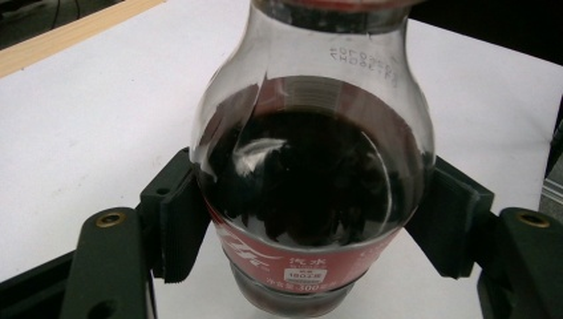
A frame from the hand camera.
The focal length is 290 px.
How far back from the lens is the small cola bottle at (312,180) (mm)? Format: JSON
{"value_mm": 64}
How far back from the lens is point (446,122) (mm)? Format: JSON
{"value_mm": 281}
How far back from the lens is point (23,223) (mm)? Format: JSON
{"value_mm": 202}
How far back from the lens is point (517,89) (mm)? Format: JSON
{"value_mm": 319}
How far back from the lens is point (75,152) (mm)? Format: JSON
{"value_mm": 242}
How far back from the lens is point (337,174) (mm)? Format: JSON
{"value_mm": 63}
